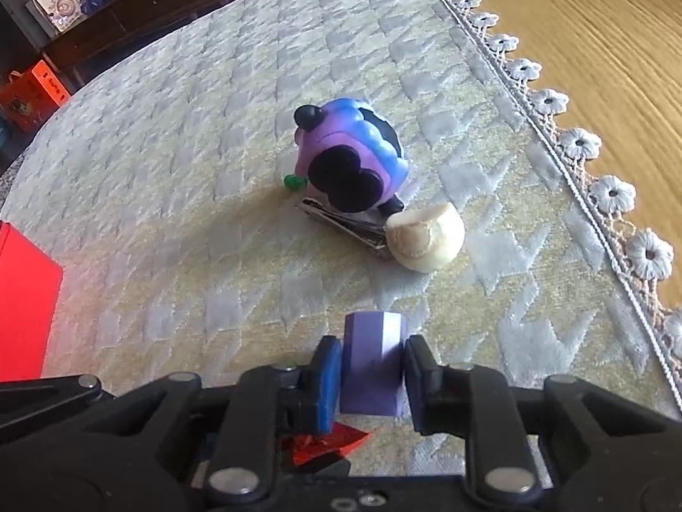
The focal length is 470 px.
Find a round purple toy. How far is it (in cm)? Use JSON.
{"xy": [350, 158], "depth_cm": 18.3}
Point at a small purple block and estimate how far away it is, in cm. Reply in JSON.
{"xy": [375, 337], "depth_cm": 13.5}
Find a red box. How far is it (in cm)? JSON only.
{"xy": [5, 340], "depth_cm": 21.6}
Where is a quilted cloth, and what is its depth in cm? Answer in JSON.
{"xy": [151, 190], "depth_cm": 30.4}
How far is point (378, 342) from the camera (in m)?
0.134
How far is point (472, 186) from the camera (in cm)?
21.2
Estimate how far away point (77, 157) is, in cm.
39.4
